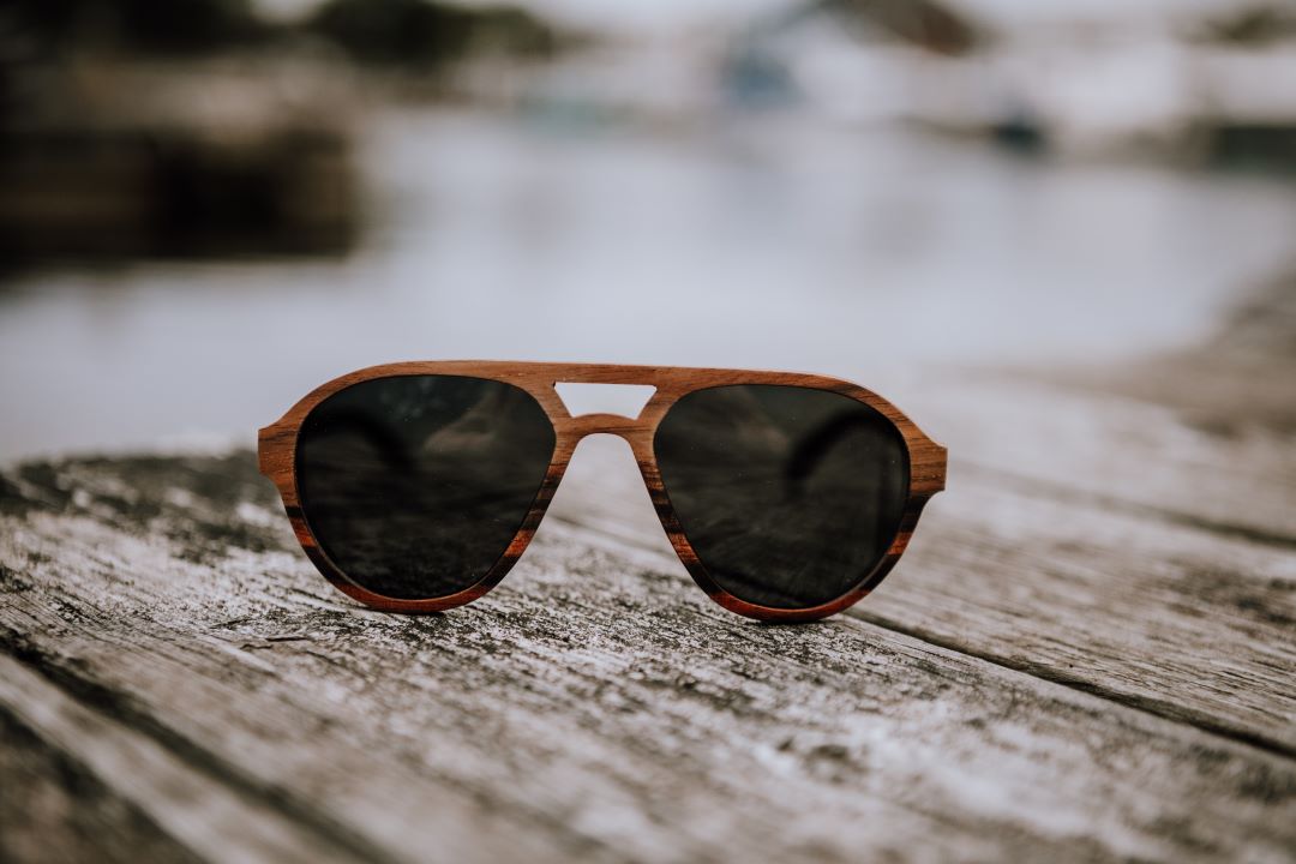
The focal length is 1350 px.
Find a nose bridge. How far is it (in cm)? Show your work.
Location: (603, 426)
Opposite edges: (563, 425), (645, 427)
Size in the image = sqrt((645 - 563)^2 + (427 - 425)^2) = 82 px
Real size ≈ 1.7 cm
Distance from the camera = focal length * real size / size in the image = 1350 * 1.7 / 82 = 28.0 cm
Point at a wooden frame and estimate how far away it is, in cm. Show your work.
Location: (570, 438)
Opposite edges: (259, 459), (943, 474)
Size in the image = sqrt((943 - 259)^2 + (474 - 459)^2) = 684 px
Real size ≈ 14.3 cm
Distance from the camera = focal length * real size / size in the image = 1350 * 14.3 / 684 = 28.2 cm
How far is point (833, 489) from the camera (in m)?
0.29
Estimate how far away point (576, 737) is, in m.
0.23
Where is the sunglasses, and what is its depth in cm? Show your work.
Location: (514, 439)
Opposite edges: (264, 471), (943, 486)
Size in the image = sqrt((943 - 264)^2 + (486 - 471)^2) = 679 px
Real size ≈ 14.4 cm
Distance from the camera = focal length * real size / size in the image = 1350 * 14.4 / 679 = 28.6 cm
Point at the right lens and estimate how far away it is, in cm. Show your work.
Location: (421, 479)
Opposite edges: (307, 519), (553, 433)
Size in the image = sqrt((553 - 307)^2 + (519 - 433)^2) = 261 px
Real size ≈ 5.5 cm
Distance from the camera = focal length * real size / size in the image = 1350 * 5.5 / 261 = 28.4 cm
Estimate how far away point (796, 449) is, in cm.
29.2
